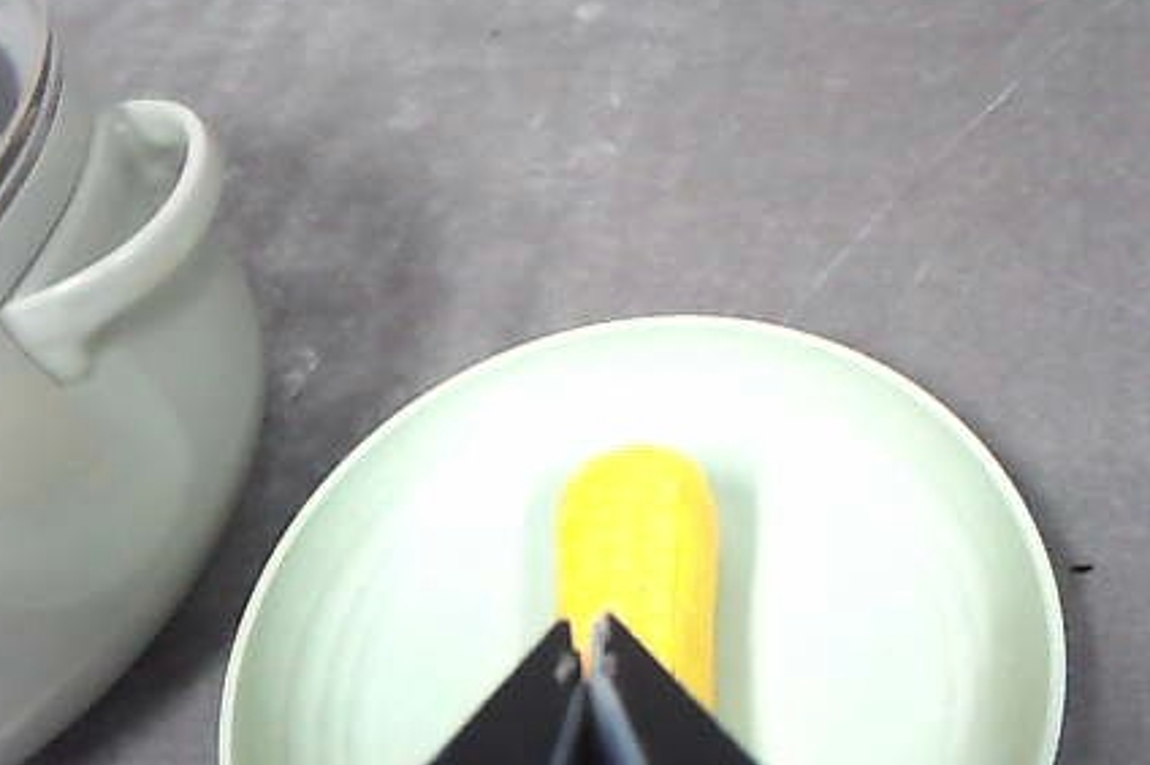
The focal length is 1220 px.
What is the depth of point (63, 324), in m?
0.27
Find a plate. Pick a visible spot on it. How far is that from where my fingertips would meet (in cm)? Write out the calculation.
Where the fingertips would meet: pixel (587, 650), depth ≈ 13.4 cm
Plate: pixel (893, 584), depth ≈ 30.5 cm
Forward = object depth − fingertip depth = 30.5 − 13.4 = 17.1 cm
Right of the fingertips ≈ 7.6 cm
Down from the fingertips ≈ 1.7 cm
Straight-line distance = √(forward² + right² + down²) = √(17.1² + 7.6² + 1.7²) = 18.8 cm
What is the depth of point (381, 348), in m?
0.41
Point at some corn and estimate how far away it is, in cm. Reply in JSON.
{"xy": [641, 541], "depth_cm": 28.7}
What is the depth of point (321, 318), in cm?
42.4
